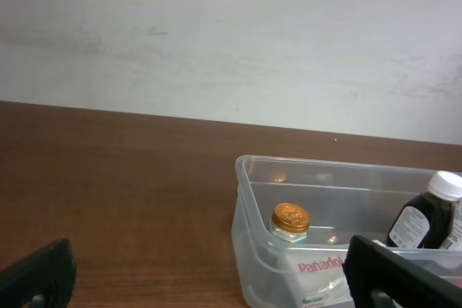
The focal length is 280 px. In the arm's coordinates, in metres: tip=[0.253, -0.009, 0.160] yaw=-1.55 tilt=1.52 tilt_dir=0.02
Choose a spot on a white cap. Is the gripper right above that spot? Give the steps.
White cap: pixel (449, 185)
Going straight down, the gripper lands: below the image
Error right in the image ≈ 0.263 m
Error up in the image ≈ 0.176 m
Image right, in the arm's axes = (cos(yaw), sin(yaw)) = (cos(-1.55), sin(-1.55)) = (0.021, -1.000)
Image up, in the arm's axes = (-sin(yaw), cos(yaw)) = (1.000, 0.021)
Move = error right × image right + error up × image up = 0.263 × (0.021, -1.000) + 0.176 × (1.000, 0.021) = (0.182, -0.259) m
Goal = tip + move = (0.253, -0.009) + (0.182, -0.259) = (0.435, -0.268) m
Distance to move = √(0.182² + (-0.259)²) = 0.317 m
Lined up (within 0.02 m)? 0.317 ≥ 0.02, so no
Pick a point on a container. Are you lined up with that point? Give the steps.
Container: pixel (353, 195)
Going straight down, the gripper lands: below the image
Error right in the image ≈ 0.194 m
Error up in the image ≈ 0.214 m
Image right, in the arm's axes = (cos(yaw), sin(yaw)) = (cos(-1.55), sin(-1.55)) = (0.021, -1.000)
Image up, in the arm's axes = (-sin(yaw), cos(yaw)) = (1.000, 0.021)
Move = error right × image right + error up × image up = 0.194 × (0.021, -1.000) + 0.214 × (1.000, 0.021) = (0.218, -0.190) m
Goal = tip + move = (0.253, -0.009) + (0.218, -0.190) = (0.471, -0.199) m
Distance to move = √(0.218² + (-0.190)²) = 0.289 m
Lined up (within 0.02 m)? 0.289 ≥ 0.02, so no
